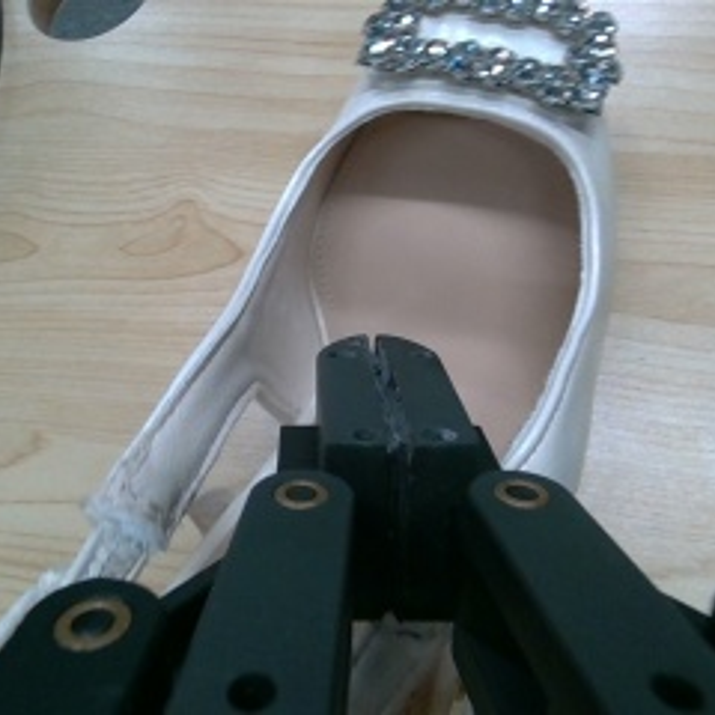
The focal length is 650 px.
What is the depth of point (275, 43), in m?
0.210
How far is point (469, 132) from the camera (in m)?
0.172
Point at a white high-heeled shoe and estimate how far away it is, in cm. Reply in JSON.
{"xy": [439, 239], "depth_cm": 17.6}
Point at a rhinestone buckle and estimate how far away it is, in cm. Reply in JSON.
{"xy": [570, 84], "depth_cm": 14.9}
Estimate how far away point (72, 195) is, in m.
0.206
